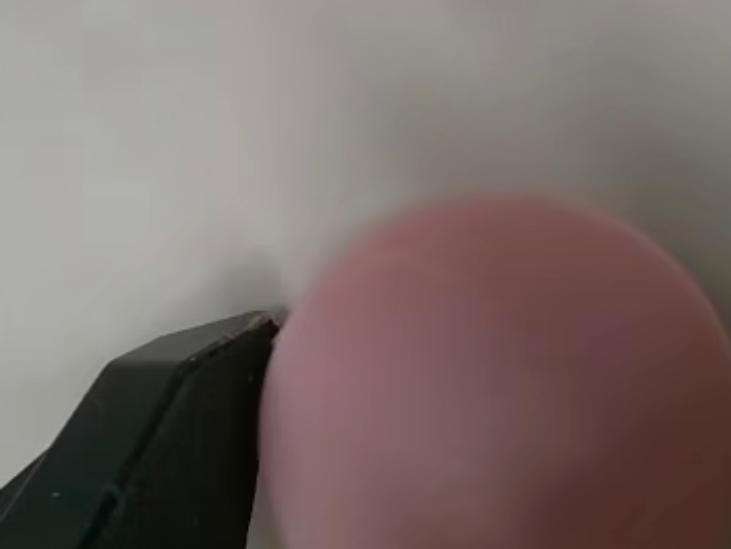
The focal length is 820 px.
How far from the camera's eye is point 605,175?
106 mm

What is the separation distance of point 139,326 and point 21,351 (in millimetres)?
14

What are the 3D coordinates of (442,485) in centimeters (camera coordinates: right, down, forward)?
(0.8, 2.1, 8.1)

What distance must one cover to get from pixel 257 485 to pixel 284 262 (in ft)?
0.094

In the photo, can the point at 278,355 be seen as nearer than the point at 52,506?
No

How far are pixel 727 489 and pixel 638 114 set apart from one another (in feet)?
0.176

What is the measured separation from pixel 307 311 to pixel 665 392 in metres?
0.039

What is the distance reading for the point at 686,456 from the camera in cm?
7.9

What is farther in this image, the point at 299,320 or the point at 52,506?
the point at 299,320

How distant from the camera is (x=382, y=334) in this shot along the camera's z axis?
8.7cm

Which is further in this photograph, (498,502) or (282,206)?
(282,206)

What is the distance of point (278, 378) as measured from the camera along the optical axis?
9.0cm

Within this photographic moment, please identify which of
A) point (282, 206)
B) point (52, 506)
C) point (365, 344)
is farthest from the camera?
point (282, 206)

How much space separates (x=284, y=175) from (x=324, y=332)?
30mm

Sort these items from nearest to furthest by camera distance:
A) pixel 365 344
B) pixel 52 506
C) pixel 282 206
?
1. pixel 52 506
2. pixel 365 344
3. pixel 282 206

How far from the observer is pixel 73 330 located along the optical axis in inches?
4.16

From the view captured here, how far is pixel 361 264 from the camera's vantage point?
9.2 cm

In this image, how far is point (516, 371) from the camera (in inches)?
3.30

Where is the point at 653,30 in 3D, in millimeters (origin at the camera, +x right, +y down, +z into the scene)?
(41, -35, 113)

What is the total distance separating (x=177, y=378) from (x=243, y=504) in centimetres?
2.0

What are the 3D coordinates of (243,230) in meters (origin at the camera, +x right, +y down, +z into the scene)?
(-0.015, -0.006, 0.109)

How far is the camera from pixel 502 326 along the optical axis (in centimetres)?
8.6

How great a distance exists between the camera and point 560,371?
0.083m
